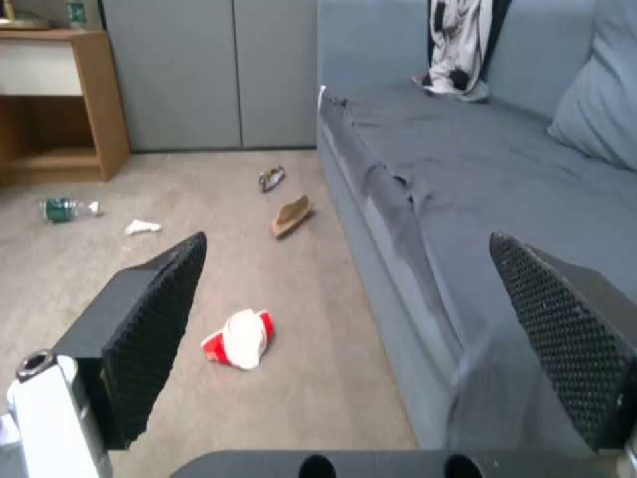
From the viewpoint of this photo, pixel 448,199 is 57.4 centimetres away.
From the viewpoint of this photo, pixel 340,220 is 116.4 centimetres away.
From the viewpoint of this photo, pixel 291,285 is 90.9 centimetres away.
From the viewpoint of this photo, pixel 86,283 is 89.9 centimetres away.
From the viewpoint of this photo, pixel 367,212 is 75.3 centimetres away.
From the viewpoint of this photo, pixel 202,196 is 132.5 centimetres away.
